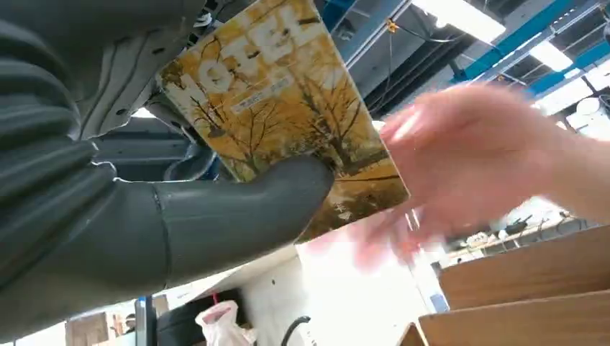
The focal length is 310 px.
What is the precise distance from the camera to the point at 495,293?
0.163 m

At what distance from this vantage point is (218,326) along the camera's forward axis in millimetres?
764

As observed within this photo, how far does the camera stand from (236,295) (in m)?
0.914

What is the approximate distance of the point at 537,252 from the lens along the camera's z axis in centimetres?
14.7

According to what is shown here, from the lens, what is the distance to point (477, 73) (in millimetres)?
3285

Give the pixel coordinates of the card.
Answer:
[288,130]

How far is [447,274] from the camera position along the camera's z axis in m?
0.187

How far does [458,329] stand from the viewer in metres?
0.155

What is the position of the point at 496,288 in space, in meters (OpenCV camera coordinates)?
(0.097, 0.058, 0.163)

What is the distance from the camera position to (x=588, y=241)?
13.2cm

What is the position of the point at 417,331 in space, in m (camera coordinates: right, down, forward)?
(0.060, 0.087, 0.176)
